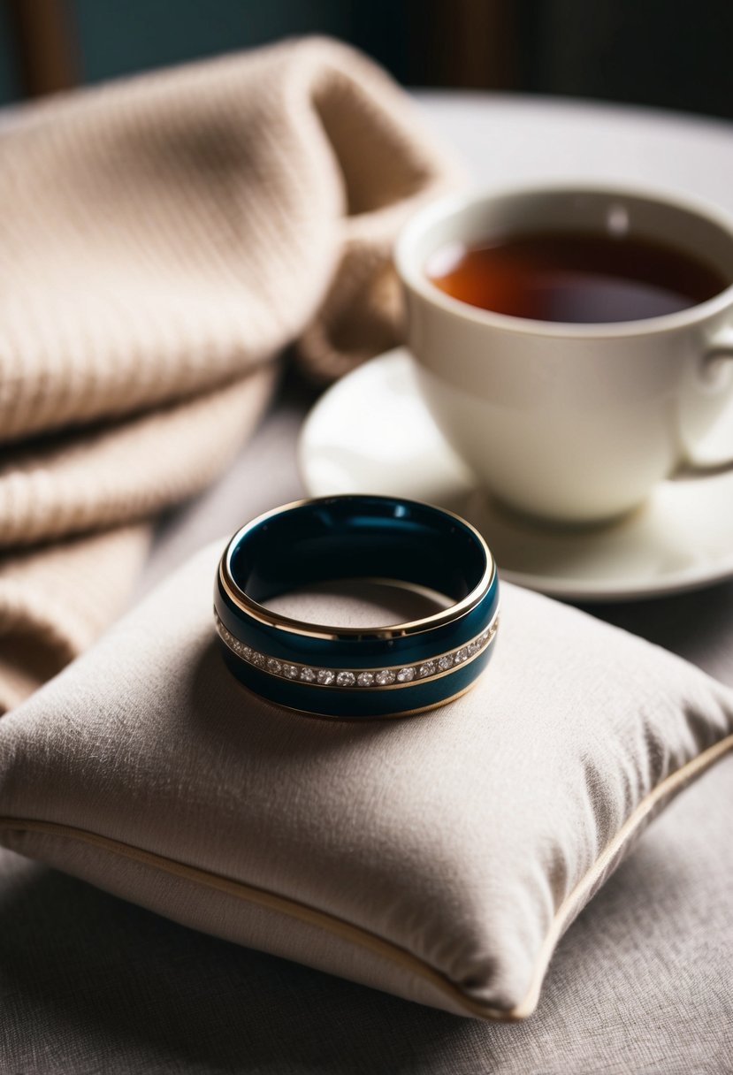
the wedding ring at column 358, row 651 to point column 604, row 427 straight line: 0.049 m
which nearer the wedding ring at column 358, row 651 or point column 84, row 595: the wedding ring at column 358, row 651
depth reading for point column 442, row 714: 0.137 m
point column 604, row 427 depth value: 0.170 m
point column 198, row 581 z-depth: 0.155 m
point column 84, row 595–point column 198, row 581 distance: 0.022 m
